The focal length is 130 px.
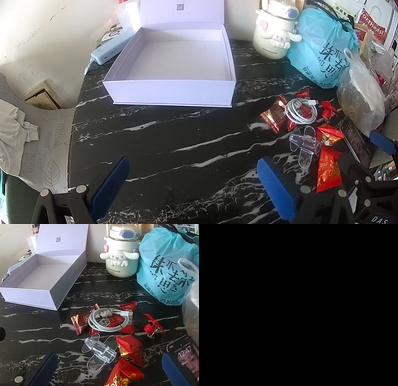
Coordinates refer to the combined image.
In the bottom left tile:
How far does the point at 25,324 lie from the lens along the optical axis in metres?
0.27

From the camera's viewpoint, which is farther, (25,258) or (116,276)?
(25,258)

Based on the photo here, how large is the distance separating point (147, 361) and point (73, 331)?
154 mm

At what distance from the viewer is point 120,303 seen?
294mm

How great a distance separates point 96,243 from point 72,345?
338 mm

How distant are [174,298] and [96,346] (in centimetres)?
21.9

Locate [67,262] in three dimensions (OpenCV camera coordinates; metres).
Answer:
(-0.120, -0.160, 0.444)

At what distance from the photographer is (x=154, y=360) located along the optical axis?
19.1cm

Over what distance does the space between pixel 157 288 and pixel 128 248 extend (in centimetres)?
12.4

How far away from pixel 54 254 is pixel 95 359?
404mm

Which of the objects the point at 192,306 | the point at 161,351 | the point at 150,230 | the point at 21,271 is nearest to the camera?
the point at 192,306

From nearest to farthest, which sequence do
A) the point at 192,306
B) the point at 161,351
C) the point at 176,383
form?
the point at 176,383, the point at 192,306, the point at 161,351

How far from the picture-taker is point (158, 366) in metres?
0.18

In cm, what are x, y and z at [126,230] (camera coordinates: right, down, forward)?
(5.9, -17.9, 25.5)

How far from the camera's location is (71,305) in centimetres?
29.9

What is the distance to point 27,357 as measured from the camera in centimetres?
20.6

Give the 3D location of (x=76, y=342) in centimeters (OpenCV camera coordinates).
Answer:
(-4.3, 7.0, 22.9)

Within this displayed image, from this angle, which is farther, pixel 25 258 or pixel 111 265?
pixel 25 258

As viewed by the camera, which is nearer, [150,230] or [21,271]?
[150,230]

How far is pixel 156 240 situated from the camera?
0.23m

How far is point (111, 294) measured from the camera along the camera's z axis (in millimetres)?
318

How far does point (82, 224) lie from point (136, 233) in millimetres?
210

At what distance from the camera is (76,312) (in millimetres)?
282
